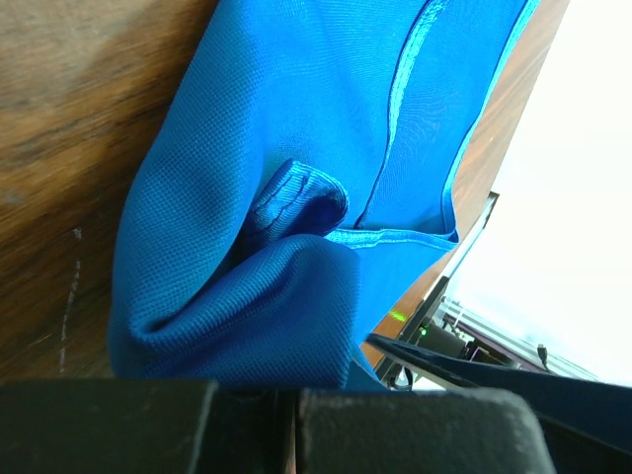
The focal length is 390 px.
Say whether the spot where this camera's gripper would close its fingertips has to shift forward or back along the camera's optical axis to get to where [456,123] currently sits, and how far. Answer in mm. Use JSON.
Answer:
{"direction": "forward", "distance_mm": 75}

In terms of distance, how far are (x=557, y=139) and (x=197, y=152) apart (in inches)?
23.62

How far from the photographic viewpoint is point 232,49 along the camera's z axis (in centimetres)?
7.2

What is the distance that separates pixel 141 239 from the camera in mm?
69

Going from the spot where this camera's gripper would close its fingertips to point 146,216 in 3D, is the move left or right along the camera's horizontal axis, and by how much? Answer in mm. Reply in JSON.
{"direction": "left", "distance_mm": 24}

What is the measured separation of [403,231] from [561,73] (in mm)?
437

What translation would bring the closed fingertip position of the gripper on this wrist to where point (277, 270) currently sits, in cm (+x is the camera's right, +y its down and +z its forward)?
(-0.1, -1.8, -6.5)

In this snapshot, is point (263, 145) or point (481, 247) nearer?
point (263, 145)

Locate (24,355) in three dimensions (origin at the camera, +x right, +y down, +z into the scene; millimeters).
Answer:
(-57, 22, 72)

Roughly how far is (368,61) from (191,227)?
0.266 ft

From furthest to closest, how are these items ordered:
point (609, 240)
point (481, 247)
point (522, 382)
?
point (481, 247), point (609, 240), point (522, 382)

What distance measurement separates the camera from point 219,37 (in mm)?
71

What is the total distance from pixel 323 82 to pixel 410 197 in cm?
12.3

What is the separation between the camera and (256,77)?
75 millimetres

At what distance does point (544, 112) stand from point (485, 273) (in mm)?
333

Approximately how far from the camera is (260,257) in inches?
3.35

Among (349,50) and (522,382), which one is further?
(522,382)

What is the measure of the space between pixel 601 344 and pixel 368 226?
0.718 meters

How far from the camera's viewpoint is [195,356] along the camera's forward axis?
0.074 meters

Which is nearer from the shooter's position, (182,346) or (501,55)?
(182,346)

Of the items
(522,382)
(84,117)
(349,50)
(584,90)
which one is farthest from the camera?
(584,90)

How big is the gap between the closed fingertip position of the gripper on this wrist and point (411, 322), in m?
0.375

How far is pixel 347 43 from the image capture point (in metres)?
0.106

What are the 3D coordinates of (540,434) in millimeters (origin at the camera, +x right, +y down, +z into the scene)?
(18, 16, 32)

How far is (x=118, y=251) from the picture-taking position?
0.232ft

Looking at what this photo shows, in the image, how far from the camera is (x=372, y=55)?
0.120 meters

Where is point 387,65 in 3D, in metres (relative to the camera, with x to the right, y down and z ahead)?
(0.022, -0.059, 0.130)
